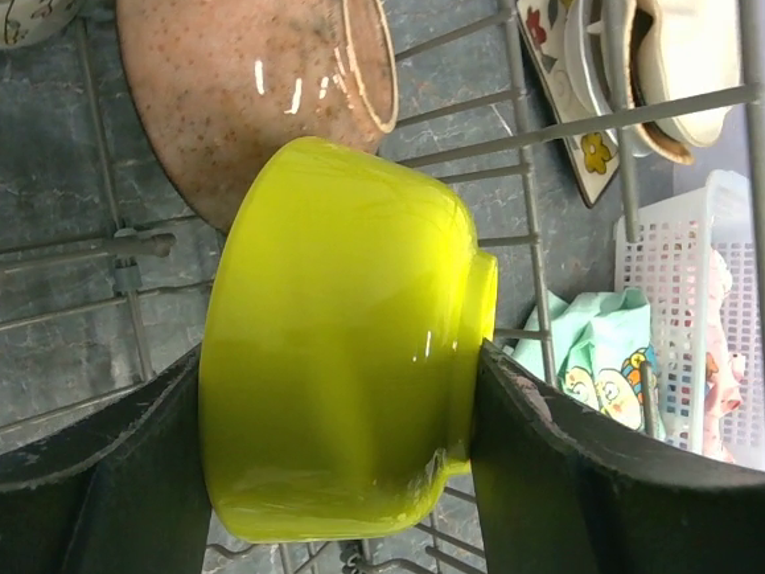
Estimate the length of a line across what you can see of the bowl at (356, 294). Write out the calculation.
Real span ≈ 8.9 cm
Edge pixels: (309, 539), (380, 159)
Span in the image = √((380 − 309)² + (539 − 159)²) = 387 px
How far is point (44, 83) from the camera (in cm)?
25.5
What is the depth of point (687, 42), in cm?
47.1
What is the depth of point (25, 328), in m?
0.253
